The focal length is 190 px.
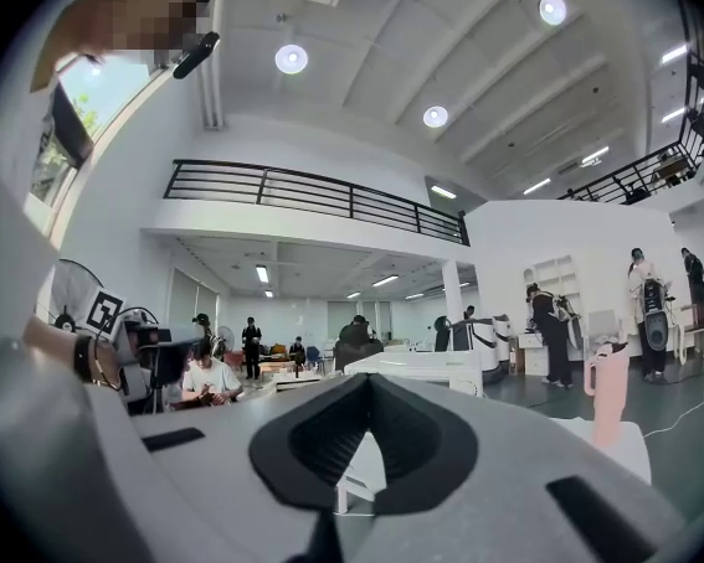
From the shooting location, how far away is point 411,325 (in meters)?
8.005

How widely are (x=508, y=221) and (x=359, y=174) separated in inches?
129.38

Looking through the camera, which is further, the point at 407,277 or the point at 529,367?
the point at 407,277

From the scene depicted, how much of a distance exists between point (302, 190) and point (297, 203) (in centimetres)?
29.2

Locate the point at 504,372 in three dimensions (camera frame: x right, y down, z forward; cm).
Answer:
(271.3, 166.4, 253.2)

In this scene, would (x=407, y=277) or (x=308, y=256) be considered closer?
(x=308, y=256)

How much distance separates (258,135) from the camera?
2.901 metres

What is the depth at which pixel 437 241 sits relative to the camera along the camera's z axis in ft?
11.758

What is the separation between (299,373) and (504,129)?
7.500m

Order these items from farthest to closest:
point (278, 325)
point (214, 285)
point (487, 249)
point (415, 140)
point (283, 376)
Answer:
point (278, 325) → point (214, 285) → point (415, 140) → point (487, 249) → point (283, 376)

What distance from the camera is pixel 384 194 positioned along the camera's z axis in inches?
138.36

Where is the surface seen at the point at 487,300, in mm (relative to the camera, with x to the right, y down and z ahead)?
(2978, 433, 3508)

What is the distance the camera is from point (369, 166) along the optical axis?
11.980 feet

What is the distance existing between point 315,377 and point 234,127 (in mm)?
4709

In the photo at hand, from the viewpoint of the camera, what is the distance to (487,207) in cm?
352.1

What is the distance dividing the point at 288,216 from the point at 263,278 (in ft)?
7.031

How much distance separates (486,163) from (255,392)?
9184 millimetres

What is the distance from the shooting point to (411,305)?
8171 mm

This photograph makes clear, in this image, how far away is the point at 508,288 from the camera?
303.0 cm

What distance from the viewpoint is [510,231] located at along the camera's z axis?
2986 mm

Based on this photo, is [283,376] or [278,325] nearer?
[283,376]

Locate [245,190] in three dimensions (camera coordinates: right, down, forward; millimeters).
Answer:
(-1729, -1450, 2626)

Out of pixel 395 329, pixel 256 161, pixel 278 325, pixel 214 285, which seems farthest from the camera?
pixel 395 329
